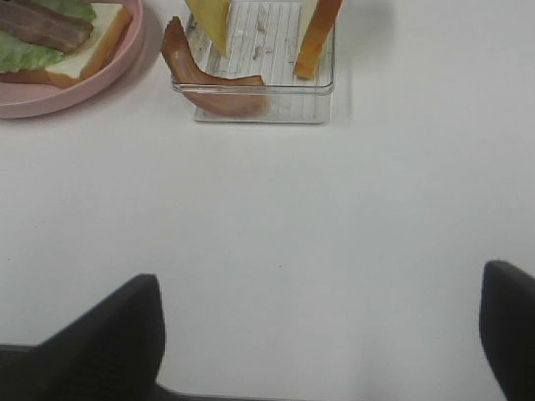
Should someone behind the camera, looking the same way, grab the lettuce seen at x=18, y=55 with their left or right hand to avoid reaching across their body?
left
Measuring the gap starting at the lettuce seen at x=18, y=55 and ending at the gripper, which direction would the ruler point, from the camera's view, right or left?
right
